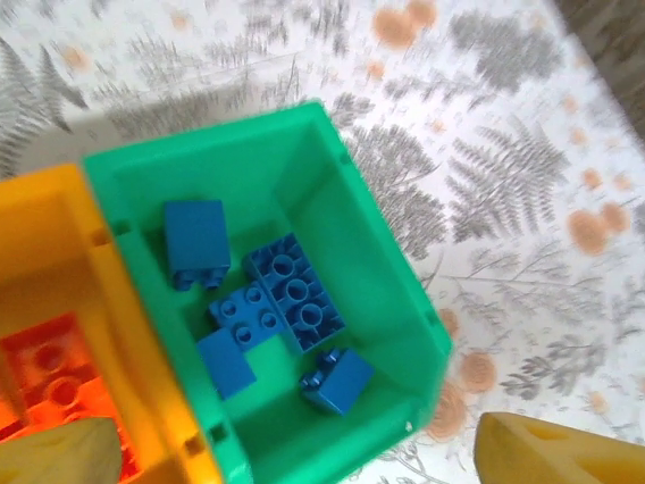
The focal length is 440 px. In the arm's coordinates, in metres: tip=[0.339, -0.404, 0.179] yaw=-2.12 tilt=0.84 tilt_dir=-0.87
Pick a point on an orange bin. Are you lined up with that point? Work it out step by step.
Orange bin: at (24, 261)
Going straight down, the gripper lands at: (227, 432)
Error right in the picture: about -0.093 m
Error up in the picture: about 0.079 m
Picture right, in the arm's axes = (cos(yaw), sin(yaw)) = (cos(-2.12), sin(-2.12)) = (-0.522, -0.853)
Picture up, in the arm's axes = (-sin(yaw), cos(yaw)) = (0.853, -0.522)
Move = error right * picture right + error up * picture up = -0.093 * (-0.522, -0.853) + 0.079 * (0.853, -0.522) = (0.116, 0.038) m
New position = tip + move = (0.339, -0.404) + (0.116, 0.038) = (0.455, -0.366) m
Length of the move = sqrt(0.116^2 + 0.038^2) = 0.122 m
Lined up (within 0.02 m)? 0.122 >= 0.02, so no
